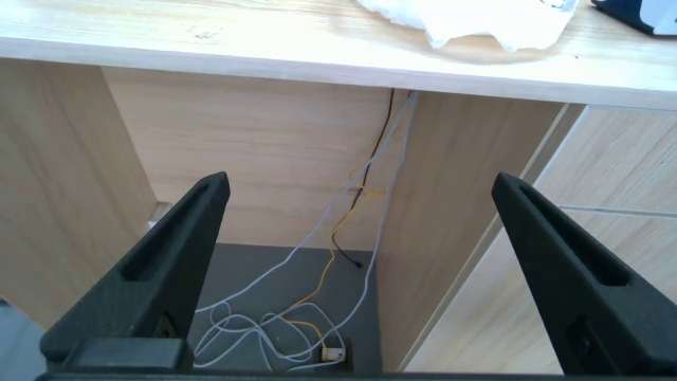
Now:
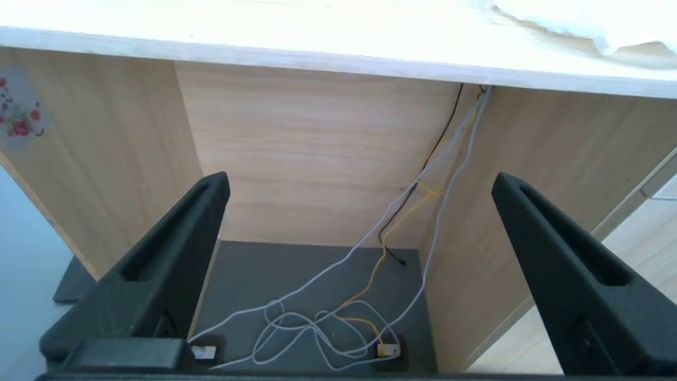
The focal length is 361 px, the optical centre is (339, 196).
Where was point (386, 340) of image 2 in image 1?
[331, 344]
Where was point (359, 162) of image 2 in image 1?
[301, 162]
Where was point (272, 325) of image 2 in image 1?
[216, 327]
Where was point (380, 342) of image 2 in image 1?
[323, 346]
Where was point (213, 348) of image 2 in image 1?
hidden
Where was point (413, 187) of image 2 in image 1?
[360, 188]
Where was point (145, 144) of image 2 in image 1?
[56, 142]
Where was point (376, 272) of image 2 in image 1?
[329, 274]
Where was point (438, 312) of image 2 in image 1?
[384, 317]
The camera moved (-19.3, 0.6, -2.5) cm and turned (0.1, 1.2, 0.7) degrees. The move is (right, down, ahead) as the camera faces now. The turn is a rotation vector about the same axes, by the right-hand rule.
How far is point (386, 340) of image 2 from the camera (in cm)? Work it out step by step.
Match in image 1: (331, 344)
Lens distortion: small
Corrected for the turn = (331, 344) rotated by (-0.1, -1.2, -0.7) degrees = (325, 345)
Shift in x = 325 - 386 = -61 px
Pixels from centre = 325 - 339 = -14 px
Depth = (focal length * move right - pixels from centre * move ahead) / shift = (361 * (-19.3) - (-14) * (-2.5)) / (-61) = (-6967.3 - 35) / (-61) = -7002.3 / (-61) = 114.8 cm
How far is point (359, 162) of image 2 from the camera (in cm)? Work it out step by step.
Match in image 1: (301, 162)
Lens distortion: small
Corrected for the turn = (301, 162) rotated by (-0.1, -1.2, -0.7) degrees = (293, 163)
Shift in x = 293 - 359 = -66 px
Pixels from centre = 293 - 339 = -46 px
Depth = (focal length * move right - pixels from centre * move ahead) / shift = (361 * (-19.3) - (-46) * (-2.5)) / (-66) = (-6967.3 - 115) / (-66) = -7082.3 / (-66) = 107.3 cm
